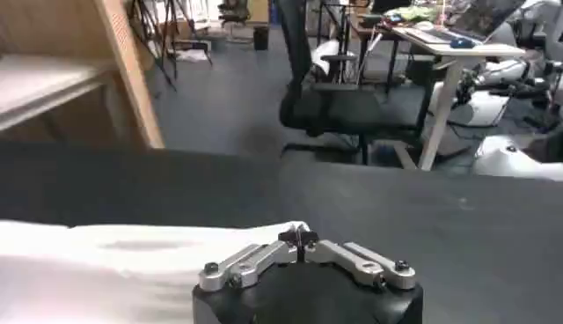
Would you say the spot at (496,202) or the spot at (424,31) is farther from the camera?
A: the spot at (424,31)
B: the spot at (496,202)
A
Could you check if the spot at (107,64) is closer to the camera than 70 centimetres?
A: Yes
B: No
B
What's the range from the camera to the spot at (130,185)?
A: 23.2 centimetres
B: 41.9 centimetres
B
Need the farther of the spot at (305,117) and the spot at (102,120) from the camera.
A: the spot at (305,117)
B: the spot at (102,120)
A
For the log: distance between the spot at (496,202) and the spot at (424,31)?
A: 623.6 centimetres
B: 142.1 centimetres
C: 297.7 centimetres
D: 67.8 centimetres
B
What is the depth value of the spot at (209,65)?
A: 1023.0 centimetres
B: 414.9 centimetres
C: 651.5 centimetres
B
